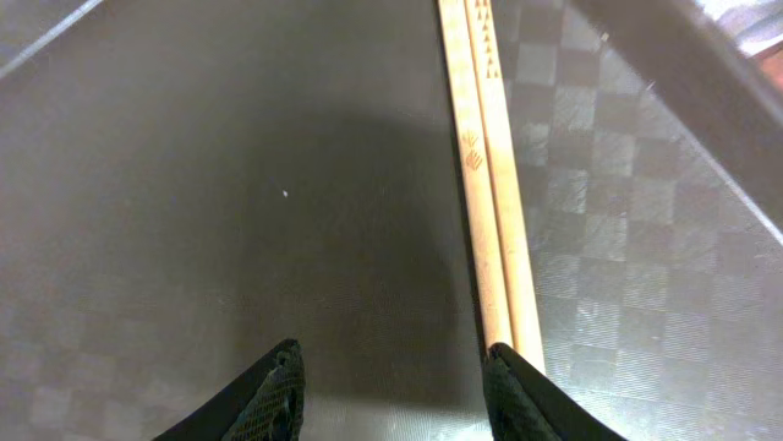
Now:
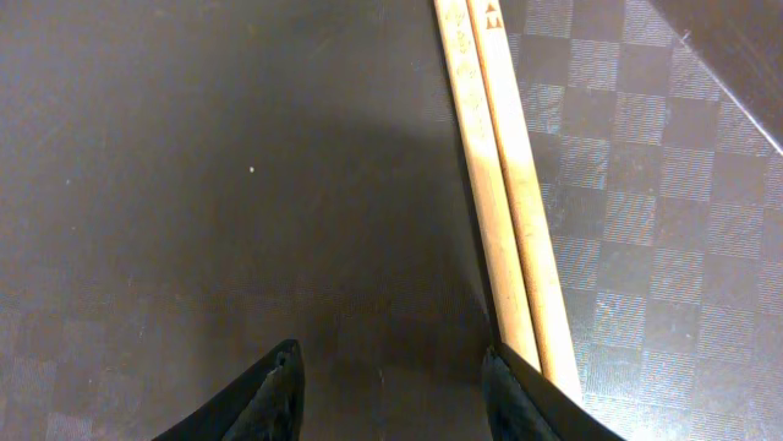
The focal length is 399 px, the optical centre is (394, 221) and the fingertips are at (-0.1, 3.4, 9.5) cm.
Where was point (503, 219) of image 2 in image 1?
[490, 239]
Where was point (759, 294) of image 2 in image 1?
[715, 303]
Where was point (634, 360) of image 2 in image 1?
[609, 359]
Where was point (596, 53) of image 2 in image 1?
[577, 99]
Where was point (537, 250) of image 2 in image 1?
[517, 265]
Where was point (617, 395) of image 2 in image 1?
[595, 388]
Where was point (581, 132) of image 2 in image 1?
[564, 165]
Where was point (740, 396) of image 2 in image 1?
[701, 390]
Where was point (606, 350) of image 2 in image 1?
[586, 350]
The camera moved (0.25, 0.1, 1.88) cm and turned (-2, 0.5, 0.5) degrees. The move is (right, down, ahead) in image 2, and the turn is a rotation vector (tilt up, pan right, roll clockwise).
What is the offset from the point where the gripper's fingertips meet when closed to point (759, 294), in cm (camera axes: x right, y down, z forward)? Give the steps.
Same point in image 1: (715, 303)
Lens distortion: small
Corrected for the turn = (715, 303) rotated by (2, -0.5, -0.5) degrees = (708, 285)
Parallax in x = 708 - 759 = -51 px
Pixels from centre = 708 - 394 = 314 px
Depth = (focal length × move right - pixels from centre × move ahead) / parallax = (399 × 0.25 - 314 × 1.88) / (-51) = (99.75 - 590.32) / (-51) = -490.57 / (-51) = 9.6 cm
Right of the camera = (x - centre x) × depth / focal length = (759 - 394) × 9.6 / 399 = 8.8 cm
Down from the camera = (y - centre y) × depth / focal length = (294 - 221) × 9.6 / 399 = 1.8 cm
Offset = (right, down, depth) - fingertips = (8.8, 1.8, 9.6) - (-0.1, 3.4, 9.5) = (8.9, -1.6, 0.1) cm
Between the fingers? no
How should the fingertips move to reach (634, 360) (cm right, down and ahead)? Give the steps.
Same point in image 1: (609, 359)
Lens distortion: small
Corrected for the turn = (609, 359) rotated by (2, -0.5, -0.5) degrees = (603, 341)
Parallax in x = 603 - 634 = -31 px
Pixels from centre = 603 - 394 = 209 px
Depth = (focal length × move right - pixels from centre × move ahead) / parallax = (399 × 0.25 - 209 × 1.88) / (-31) = (99.75 - 392.92) / (-31) = -293.17 / (-31) = 9.5 cm
Right of the camera = (x - centre x) × depth / focal length = (634 - 394) × 9.5 / 399 = 5.7 cm
Down from the camera = (y - centre y) × depth / focal length = (360 - 221) × 9.5 / 399 = 3.3 cm
Offset = (right, down, depth) - fingertips = (5.7, 3.3, 9.5) - (-0.1, 3.4, 9.5) = (5.8, -0.1, 0.0) cm
Between the fingers? no
